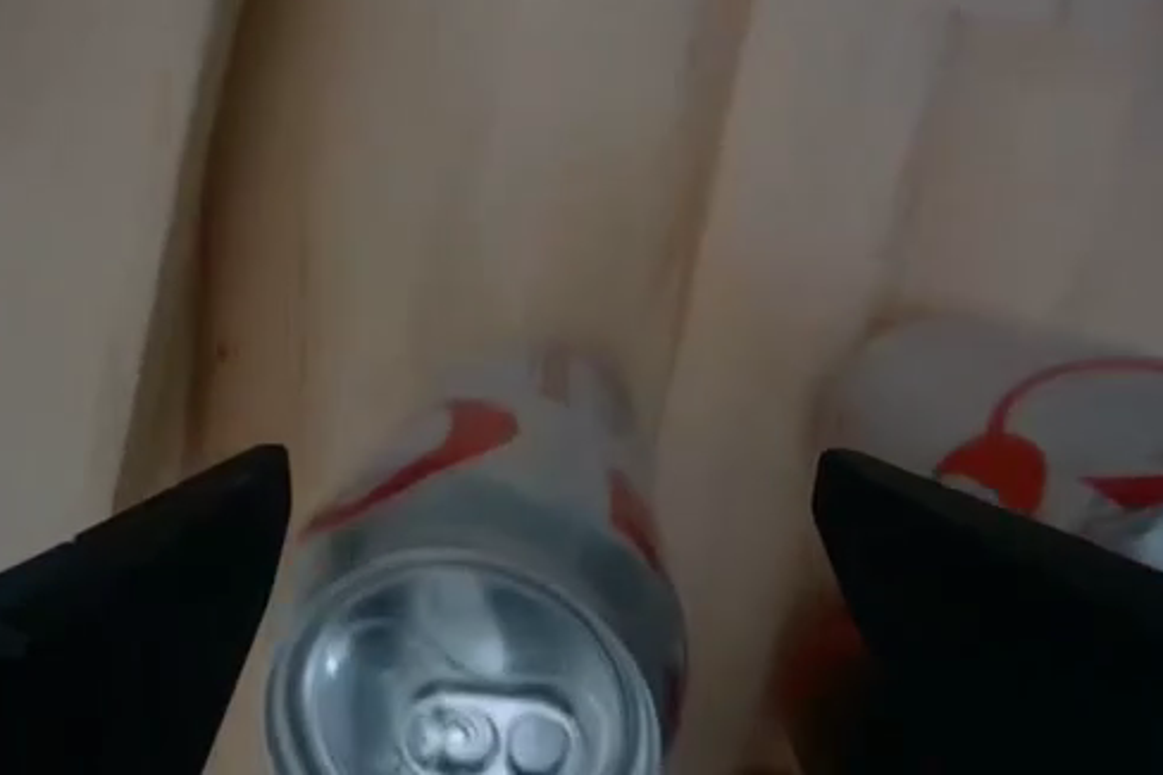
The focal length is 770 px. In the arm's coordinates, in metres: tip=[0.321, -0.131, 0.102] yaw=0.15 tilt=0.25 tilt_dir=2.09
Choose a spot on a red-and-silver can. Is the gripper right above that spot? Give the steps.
Red-and-silver can: at (480, 635)
Spot straight below the gripper: (561, 475)
Gap right in the image ≈ -0.011 m
Gap up in the image ≈ -0.019 m
Image right, in the arm's axes = (cos(yaw), sin(yaw)) = (cos(0.15), sin(0.15)) = (0.989, 0.149)
Image up, in the arm's axes = (-sin(yaw), cos(yaw)) = (-0.149, 0.989)
Move = gap right × image right + gap up × image up = -0.011 × (0.989, 0.149) + (-0.019) × (-0.149, 0.989) = (-0.008, -0.020) m
Goal = tip + move = (0.321, -0.131) + (-0.008, -0.020) = (0.313, -0.151) m
Distance to move = √((-0.008)² + (-0.020)²) = 0.022 m
Lined up (within 0.02 m)? 0.022 ≥ 0.02, so no
